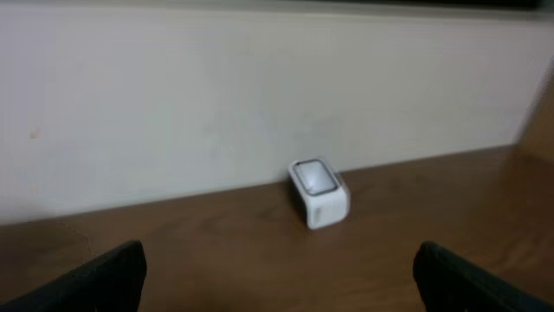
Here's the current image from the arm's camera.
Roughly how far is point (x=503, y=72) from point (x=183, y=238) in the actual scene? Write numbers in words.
thirty-five inches
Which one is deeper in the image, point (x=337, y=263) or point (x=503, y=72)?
point (x=503, y=72)
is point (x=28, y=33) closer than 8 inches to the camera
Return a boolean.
false
